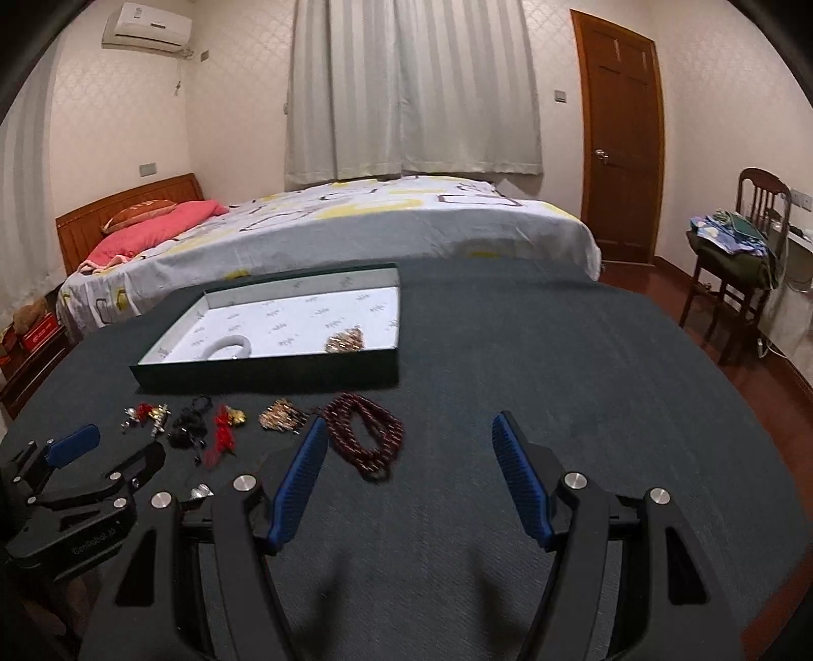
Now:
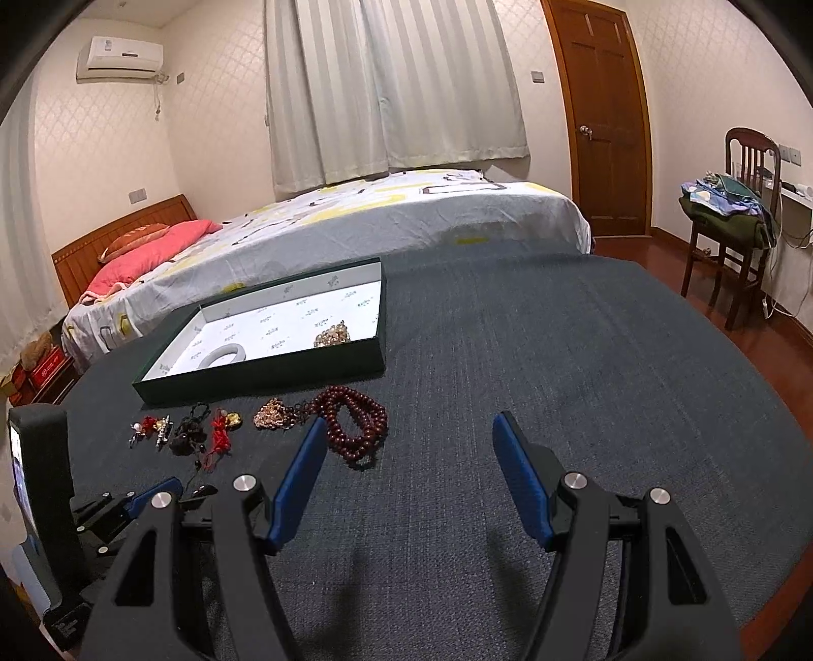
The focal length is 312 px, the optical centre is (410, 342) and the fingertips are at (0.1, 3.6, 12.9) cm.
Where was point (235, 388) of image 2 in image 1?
[239, 383]
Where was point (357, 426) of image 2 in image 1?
[372, 438]
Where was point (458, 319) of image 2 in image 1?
[474, 335]
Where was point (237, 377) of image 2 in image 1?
[243, 372]
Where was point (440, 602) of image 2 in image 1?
[453, 618]
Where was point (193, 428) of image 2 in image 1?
[193, 421]
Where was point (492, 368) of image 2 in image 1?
[506, 389]
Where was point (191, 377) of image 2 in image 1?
[193, 367]
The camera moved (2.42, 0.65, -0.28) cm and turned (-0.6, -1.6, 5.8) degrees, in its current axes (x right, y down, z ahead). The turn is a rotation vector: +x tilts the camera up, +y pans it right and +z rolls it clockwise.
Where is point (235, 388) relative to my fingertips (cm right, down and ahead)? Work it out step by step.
Same point in image 1: (239, 383)
Lens distortion: too large to triangulate
Estimated depth ≈ 27.6 cm
Right of the camera ≈ -17.7 cm
Down from the camera ≈ 4.6 cm
From the fingertips = (right, down, depth) - fingertips = (-17.7, 4.6, 27.6) - (0.1, 3.6, 12.9) = (-17.8, 1.0, 14.7) cm
Between the fingers? no
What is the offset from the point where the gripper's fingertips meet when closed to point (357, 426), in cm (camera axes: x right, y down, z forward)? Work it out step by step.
Same point in image 1: (372, 438)
Lens distortion: small
Without the rotation = (372, 438) rotated by (0.6, 1.6, -5.8) degrees = (391, 437)
Shift in x = 391 - 357 = 34 px
Pixels from centre = 391 - 410 = -19 px
Depth = (focal length * move right - pixels from centre * move ahead) / shift = (312 * 2.42 - (-19) * (-0.28)) / 34 = (755.04 - 5.32) / 34 = 749.72 / 34 = 22.1 cm
Right of the camera ≈ -3.9 cm
Down from the camera ≈ 6.2 cm
From the fingertips = (right, down, depth) - fingertips = (-3.9, 6.2, 22.1) - (0.1, 3.6, 12.9) = (-4.0, 2.6, 9.2) cm
Between the fingers? no
